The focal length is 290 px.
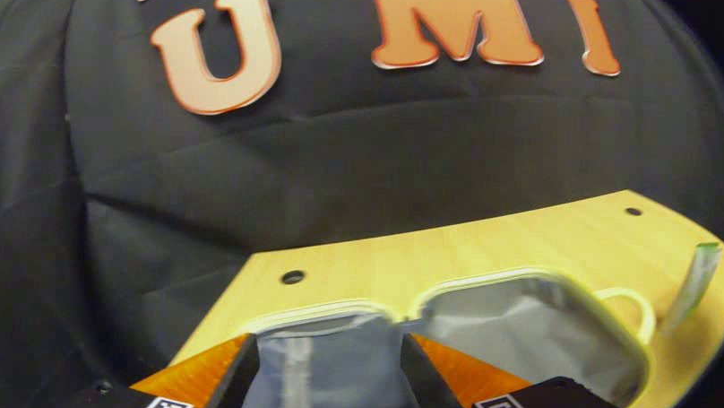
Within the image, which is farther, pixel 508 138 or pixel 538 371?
pixel 508 138

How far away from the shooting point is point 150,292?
1.773 ft

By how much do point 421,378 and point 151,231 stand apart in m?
0.712

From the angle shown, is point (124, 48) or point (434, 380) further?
point (124, 48)

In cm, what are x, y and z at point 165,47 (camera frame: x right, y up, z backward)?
(-43.0, 41.7, -43.6)

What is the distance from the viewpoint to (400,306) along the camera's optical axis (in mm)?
383

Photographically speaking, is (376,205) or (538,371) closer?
(538,371)

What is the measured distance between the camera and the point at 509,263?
17.03 inches

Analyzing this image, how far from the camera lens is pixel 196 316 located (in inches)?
22.76

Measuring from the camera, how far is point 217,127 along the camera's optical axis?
0.538 metres

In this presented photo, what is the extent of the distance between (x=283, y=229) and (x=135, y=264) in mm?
407

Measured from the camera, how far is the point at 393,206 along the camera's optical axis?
626mm

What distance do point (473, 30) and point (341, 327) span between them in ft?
2.075

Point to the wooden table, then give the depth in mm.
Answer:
[471,246], 513 mm

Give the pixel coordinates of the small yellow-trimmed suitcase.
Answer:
[516,327]

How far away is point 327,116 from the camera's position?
0.536 meters

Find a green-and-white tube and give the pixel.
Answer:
[691, 286]

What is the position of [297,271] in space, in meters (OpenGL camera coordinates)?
(-0.124, -0.148, -0.523)

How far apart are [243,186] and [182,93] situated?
0.290 meters

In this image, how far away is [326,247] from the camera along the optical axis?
23.83 inches
